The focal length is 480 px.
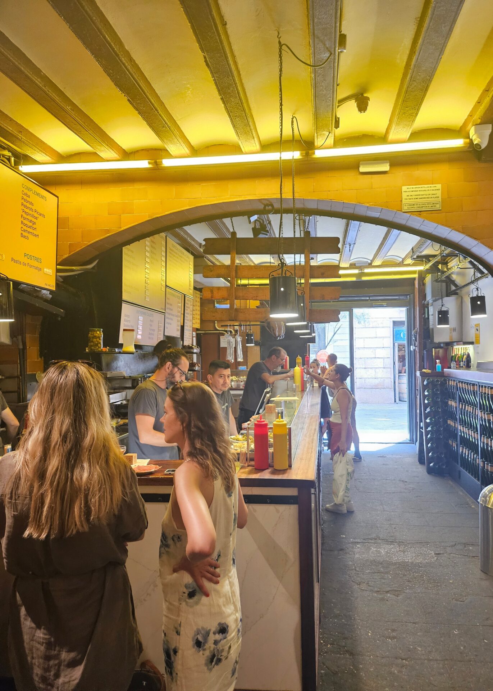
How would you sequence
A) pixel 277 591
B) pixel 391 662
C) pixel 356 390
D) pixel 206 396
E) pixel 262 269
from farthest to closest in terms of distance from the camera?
pixel 356 390 > pixel 262 269 > pixel 391 662 > pixel 277 591 > pixel 206 396

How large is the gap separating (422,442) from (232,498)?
7.04 meters

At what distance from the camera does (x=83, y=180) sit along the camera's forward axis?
4785 millimetres

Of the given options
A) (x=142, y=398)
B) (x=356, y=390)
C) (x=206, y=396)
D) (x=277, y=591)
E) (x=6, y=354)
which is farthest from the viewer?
(x=356, y=390)

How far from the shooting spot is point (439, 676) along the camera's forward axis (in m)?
2.65

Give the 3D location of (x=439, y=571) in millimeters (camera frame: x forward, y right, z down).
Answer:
(3955, 1583, 1854)

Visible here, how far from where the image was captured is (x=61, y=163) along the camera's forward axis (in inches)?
178

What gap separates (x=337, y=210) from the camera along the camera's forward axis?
472cm

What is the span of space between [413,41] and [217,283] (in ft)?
30.0

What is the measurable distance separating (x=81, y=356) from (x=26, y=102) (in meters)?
2.41

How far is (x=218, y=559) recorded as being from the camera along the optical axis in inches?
63.7

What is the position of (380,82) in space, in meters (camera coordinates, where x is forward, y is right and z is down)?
(3.41, 0.95, -1.86)

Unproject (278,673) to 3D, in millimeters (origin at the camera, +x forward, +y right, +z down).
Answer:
(2328, 153, 1585)

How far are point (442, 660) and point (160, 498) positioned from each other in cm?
190

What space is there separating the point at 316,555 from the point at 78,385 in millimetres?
2356

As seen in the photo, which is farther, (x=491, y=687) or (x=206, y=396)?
(x=491, y=687)

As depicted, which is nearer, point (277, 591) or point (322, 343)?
point (277, 591)

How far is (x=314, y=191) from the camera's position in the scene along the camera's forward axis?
4504mm

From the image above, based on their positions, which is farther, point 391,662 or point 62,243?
point 62,243

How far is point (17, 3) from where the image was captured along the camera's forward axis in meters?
2.48

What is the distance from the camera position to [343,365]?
5.93m

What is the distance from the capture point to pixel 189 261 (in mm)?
8430

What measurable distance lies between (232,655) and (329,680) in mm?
1360
